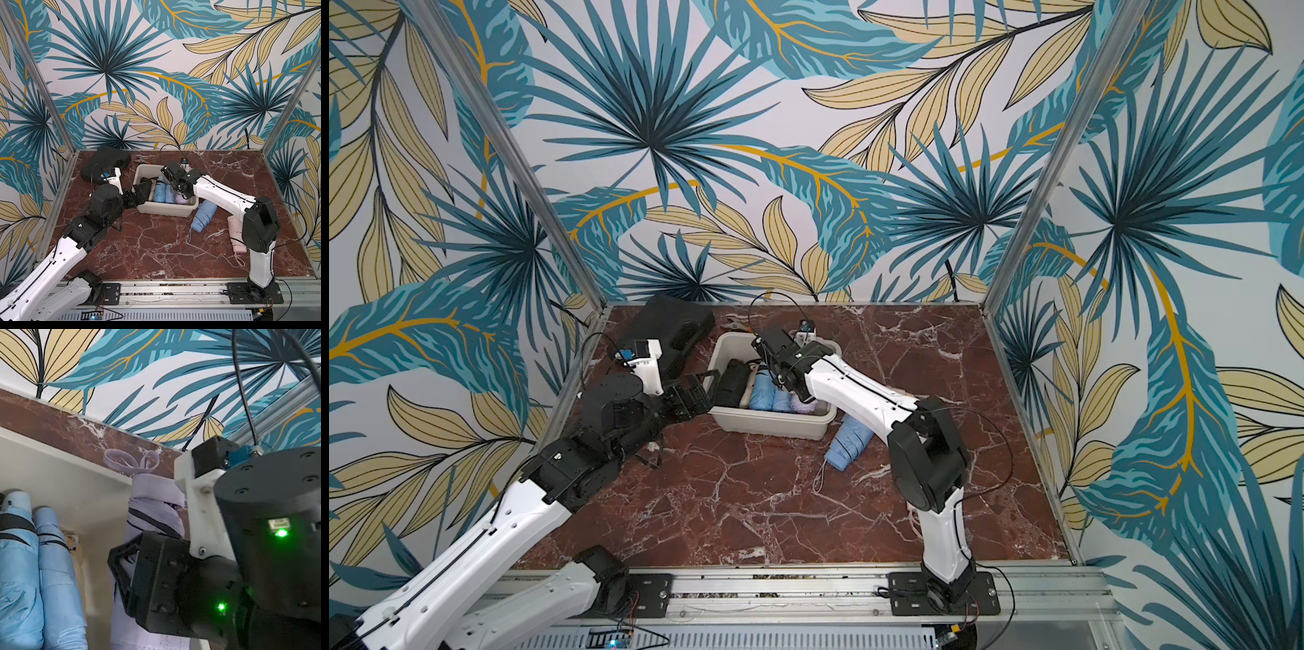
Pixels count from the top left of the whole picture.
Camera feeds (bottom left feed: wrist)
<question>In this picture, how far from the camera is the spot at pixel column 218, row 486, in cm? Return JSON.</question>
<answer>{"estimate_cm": 20.2}</answer>
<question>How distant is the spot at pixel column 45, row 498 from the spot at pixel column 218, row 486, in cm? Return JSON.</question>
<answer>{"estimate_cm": 23.2}</answer>
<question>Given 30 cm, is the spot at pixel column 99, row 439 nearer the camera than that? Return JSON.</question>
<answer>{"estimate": false}</answer>
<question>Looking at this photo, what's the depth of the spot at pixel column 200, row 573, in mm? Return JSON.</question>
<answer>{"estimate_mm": 264}</answer>
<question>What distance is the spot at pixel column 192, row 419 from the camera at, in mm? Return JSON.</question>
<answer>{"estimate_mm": 857}</answer>
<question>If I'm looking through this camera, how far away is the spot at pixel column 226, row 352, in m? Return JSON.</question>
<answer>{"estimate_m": 0.723}</answer>
